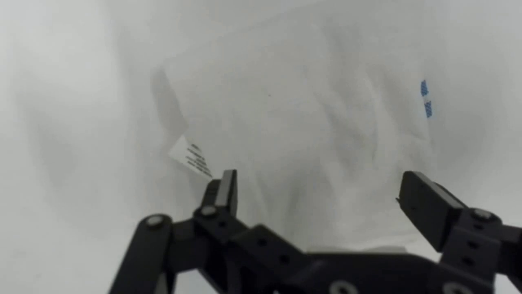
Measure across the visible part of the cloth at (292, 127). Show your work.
Physical size ≈ 17.1 cm
Opposite edges: (187, 134), (426, 119)
Size in the image = √((426 - 187)² + (134 - 119)²) = 239 px
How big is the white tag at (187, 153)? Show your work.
Physical size ≈ 3.2 cm
Opposite edges: (175, 144), (209, 170)
Size in the image = √((209 - 175)² + (170 - 144)²) = 43 px
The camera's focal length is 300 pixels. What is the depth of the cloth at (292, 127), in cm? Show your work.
Depth = focal length × physical size / size in the image = 300 × 17.1 / 239 = 21.5 cm
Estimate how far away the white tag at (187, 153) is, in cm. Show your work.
Depth = focal length × physical size / size in the image = 300 × 3.2 / 43 = 22.3 cm
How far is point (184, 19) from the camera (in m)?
0.198
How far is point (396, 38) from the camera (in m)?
0.198
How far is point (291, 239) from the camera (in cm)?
24.9
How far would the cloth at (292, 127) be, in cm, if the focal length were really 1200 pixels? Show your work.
Depth = focal length × physical size / size in the image = 1200 × 17.1 / 239 = 85.9 cm
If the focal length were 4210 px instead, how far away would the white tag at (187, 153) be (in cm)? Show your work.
Depth = focal length × physical size / size in the image = 4210 × 3.2 / 43 = 313.3 cm
